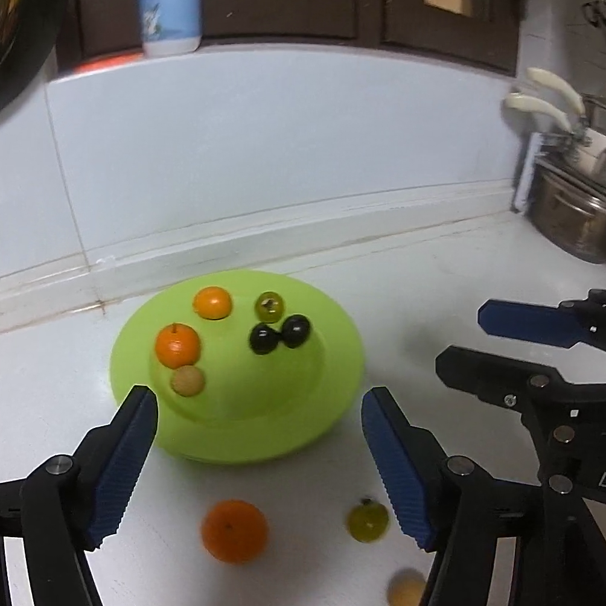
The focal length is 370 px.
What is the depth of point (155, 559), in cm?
19.1
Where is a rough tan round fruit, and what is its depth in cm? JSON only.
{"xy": [188, 381], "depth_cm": 28.2}
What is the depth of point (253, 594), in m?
0.174
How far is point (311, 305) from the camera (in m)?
0.359
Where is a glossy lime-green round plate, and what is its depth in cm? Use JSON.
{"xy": [258, 408], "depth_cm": 28.2}
